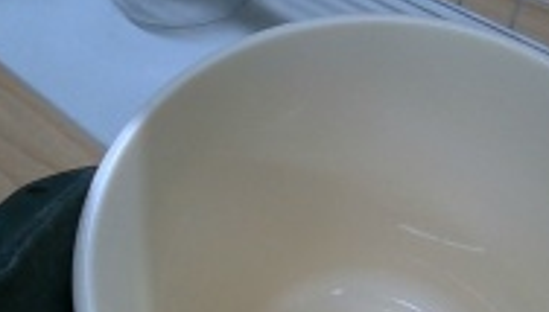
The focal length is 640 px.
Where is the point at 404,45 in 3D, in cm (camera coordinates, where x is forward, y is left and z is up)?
(10.6, -2.2, 1.9)

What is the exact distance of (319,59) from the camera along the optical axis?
108 millimetres

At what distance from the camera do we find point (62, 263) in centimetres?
8.1

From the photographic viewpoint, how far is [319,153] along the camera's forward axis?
0.404ft

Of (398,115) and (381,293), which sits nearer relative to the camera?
(398,115)

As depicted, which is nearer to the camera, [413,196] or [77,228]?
[77,228]

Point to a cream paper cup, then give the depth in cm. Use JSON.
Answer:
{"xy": [392, 284], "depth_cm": 14.1}

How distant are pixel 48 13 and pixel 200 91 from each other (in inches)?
8.62

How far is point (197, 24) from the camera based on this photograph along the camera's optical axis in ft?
0.88

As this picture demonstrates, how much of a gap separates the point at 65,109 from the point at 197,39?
6.1 centimetres

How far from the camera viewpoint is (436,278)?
0.446 feet

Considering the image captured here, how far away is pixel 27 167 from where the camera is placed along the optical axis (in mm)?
253

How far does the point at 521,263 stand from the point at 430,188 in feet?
0.07

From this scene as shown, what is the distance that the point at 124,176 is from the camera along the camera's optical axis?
0.293ft

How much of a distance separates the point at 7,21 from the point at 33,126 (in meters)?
0.06

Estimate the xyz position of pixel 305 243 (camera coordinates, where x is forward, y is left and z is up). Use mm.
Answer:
(136, -7, -19)

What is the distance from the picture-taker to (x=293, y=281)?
13.9 cm

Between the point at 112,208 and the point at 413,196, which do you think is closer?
the point at 112,208
